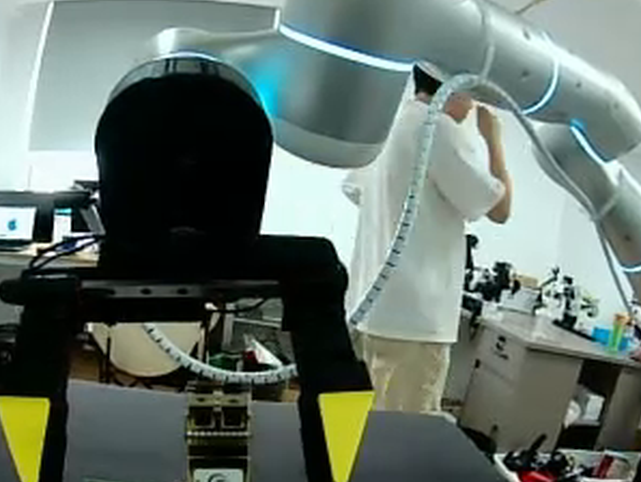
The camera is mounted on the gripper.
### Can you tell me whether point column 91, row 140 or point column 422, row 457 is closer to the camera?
Point column 422, row 457.

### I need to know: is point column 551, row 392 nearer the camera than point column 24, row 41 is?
Yes.

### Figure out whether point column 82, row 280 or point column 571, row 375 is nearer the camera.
Point column 82, row 280.

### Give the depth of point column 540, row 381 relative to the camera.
6 ft.

